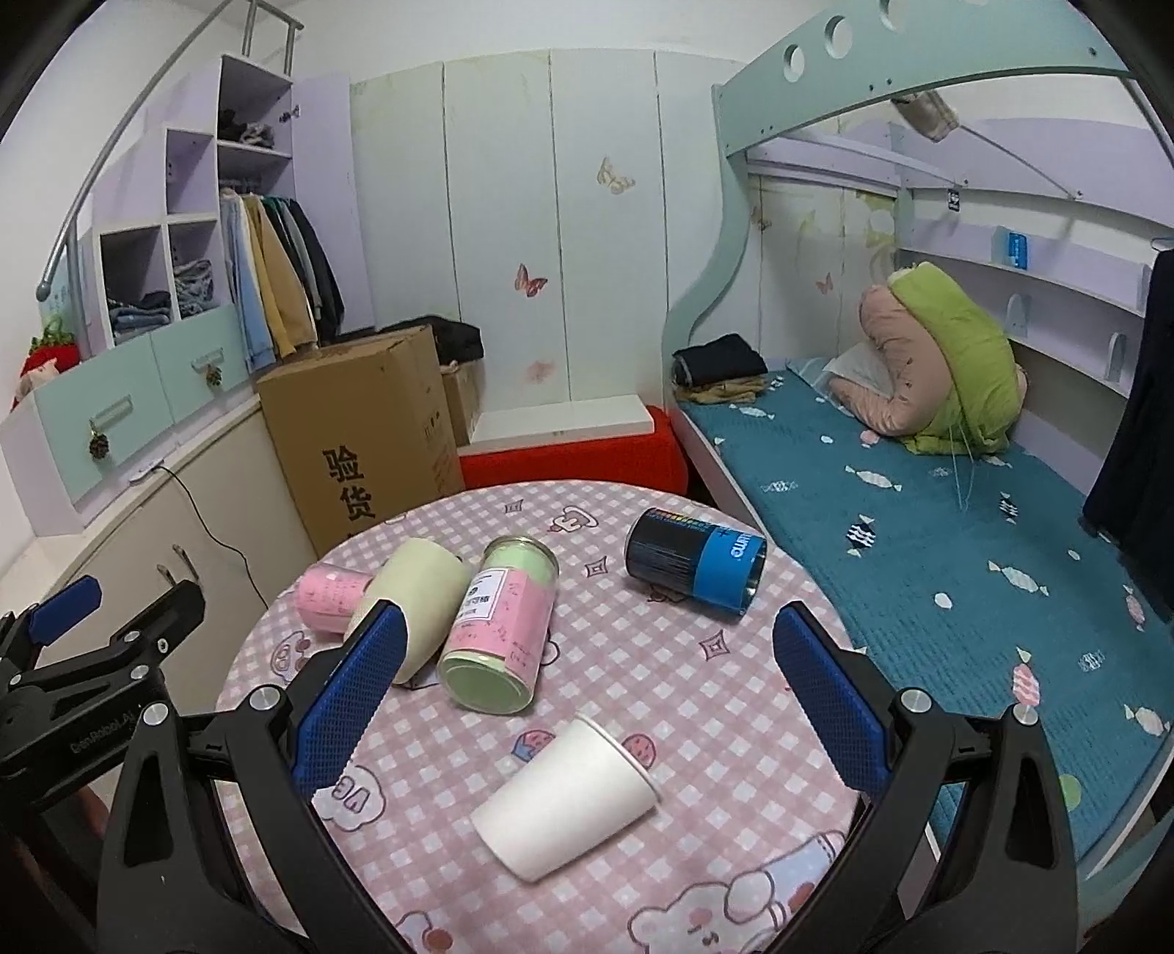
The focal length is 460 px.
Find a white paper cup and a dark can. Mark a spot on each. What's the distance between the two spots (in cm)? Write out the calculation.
White paper cup: pixel (580, 789), depth ≈ 18.7 cm
Dark can: pixel (715, 564), depth ≈ 33.9 cm
Offset in the image plane ≈ 13.6 cm
Depth offset = 33.9 - 18.7 = 15.2 cm
Total distance = √(offset in the image plane² + depth offset²) = √(13.6² + 15.2²) = 20.4 cm
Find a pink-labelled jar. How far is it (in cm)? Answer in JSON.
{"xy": [491, 657], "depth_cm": 27.0}
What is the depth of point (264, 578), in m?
0.953
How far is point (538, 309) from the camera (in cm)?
162.9
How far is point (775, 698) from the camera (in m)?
0.279
